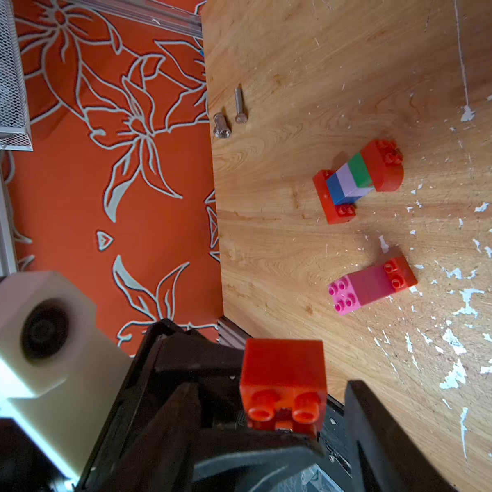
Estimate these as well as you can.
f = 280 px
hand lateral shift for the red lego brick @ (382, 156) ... Right by 11.1 centimetres.
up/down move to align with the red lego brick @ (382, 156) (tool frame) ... Up by 3.3 centimetres.
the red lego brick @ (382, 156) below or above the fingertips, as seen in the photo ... Above.
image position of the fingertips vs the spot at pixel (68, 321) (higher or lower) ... Lower.
